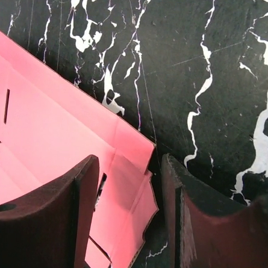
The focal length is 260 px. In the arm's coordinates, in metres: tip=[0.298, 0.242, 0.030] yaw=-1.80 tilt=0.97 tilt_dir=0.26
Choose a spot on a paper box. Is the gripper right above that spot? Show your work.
Paper box: at (48, 133)
Going straight down, the gripper lands at: (135, 158)
Offset right in the image ≈ -0.083 m
Offset up in the image ≈ 0.012 m
Image right, in the arm's axes = (cos(yaw), sin(yaw)) = (cos(-1.80), sin(-1.80)) = (-0.227, -0.974)
Image up, in the arm's axes = (-sin(yaw), cos(yaw)) = (0.974, -0.227)
Move = offset right · image right + offset up · image up = -0.083 · (-0.227, -0.974) + 0.012 · (0.974, -0.227) = (0.031, 0.078) m
Target = tip + move = (0.298, 0.242) + (0.031, 0.078) = (0.329, 0.320) m
Length of the move = √(0.031² + 0.078²) = 0.084 m
Lined up (within 0.02 m)? 0.084 ≥ 0.02, so no
